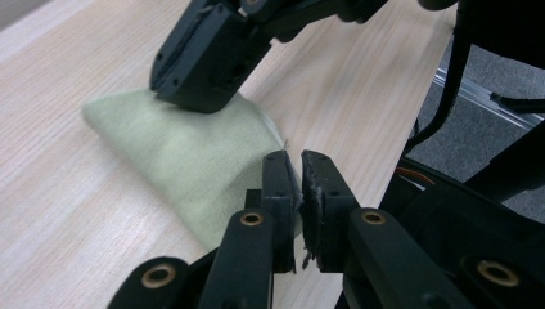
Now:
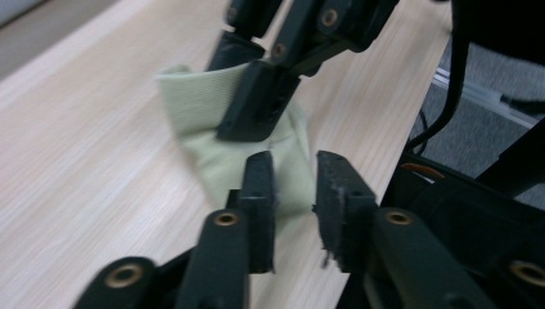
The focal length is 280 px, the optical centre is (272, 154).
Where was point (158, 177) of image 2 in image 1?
[111, 201]
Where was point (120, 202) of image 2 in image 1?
[62, 233]
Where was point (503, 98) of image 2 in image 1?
[493, 95]
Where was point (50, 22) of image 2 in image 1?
out of view
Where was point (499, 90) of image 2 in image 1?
[489, 88]
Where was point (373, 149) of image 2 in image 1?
[361, 168]
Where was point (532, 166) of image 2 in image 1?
[523, 173]
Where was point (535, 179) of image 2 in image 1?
[525, 186]
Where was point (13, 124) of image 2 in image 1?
out of view
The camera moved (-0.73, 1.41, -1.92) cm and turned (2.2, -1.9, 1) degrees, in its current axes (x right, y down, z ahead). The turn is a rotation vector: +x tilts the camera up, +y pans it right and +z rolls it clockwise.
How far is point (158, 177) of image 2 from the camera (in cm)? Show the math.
In image 1: (111, 201)
Lens distortion: small
With the camera's turn undone = (111, 201) rotated by (-2.2, 1.9, -1) degrees = (123, 214)
Shift in y = 214 - 177 = 37 px
Pixels from centre = 214 - 154 = 60 px
Depth = (focal length * move down - pixels from centre * move ahead) / shift = (280 * 1.41 - 60 * (-1.92)) / 37 = (394.8 - (-115.2)) / 37 = 510 / 37 = 13.8 cm
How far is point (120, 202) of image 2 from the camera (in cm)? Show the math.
In image 1: (62, 233)
Lens distortion: small
With the camera's turn undone = (62, 233) rotated by (-2.2, 1.9, -1) degrees = (75, 246)
Shift in x = 75 - 120 = -45 px
Pixels from centre = 75 - 272 = -197 px
Depth = (focal length * move right - pixels from centre * move ahead) / shift = (280 * (-0.73) - (-197) * (-1.92)) / (-45) = (-204.4 - 378.24) / (-45) = -582.64 / (-45) = 12.9 cm
